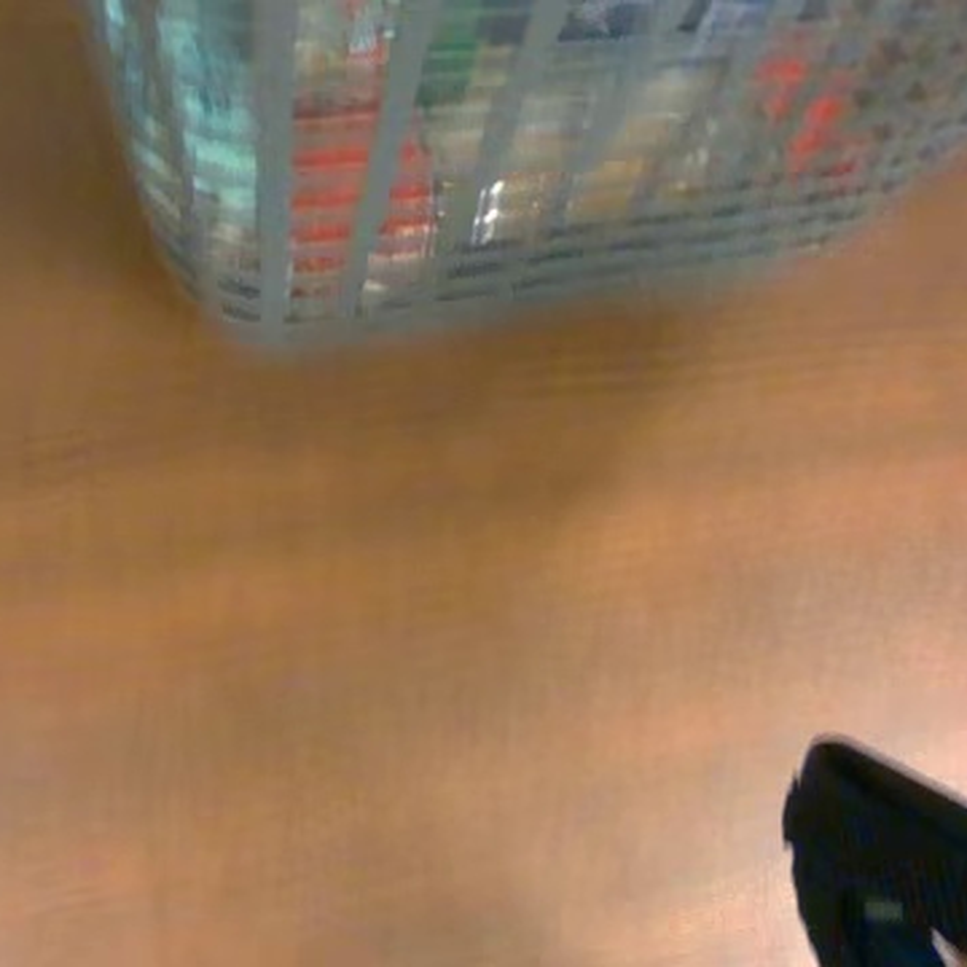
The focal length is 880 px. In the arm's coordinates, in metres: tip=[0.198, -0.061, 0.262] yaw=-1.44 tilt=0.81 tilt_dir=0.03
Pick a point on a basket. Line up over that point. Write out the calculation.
Basket: at (425, 162)
Spot straight below the gripper: (287, 800)
Error right in the image ~ 0.033 m
Error up in the image ~ 0.195 m
Image right, in the arm's axes = (cos(yaw), sin(yaw)) = (cos(-1.44), sin(-1.44)) = (0.130, -0.991)
Image up, in the arm's axes = (-sin(yaw), cos(yaw)) = (0.991, 0.130)
Move = error right * image right + error up * image up = 0.033 * (0.130, -0.991) + 0.195 * (0.991, 0.130) = (0.198, -0.007) m
Target = tip + move = (0.198, -0.061) + (0.198, -0.007) = (0.396, -0.068) m
Length of the move = sqrt(0.198**2 + (-0.007)**2) = 0.198 m
Lined up already (within 0.02 m)? 0.198 >= 0.02, so no
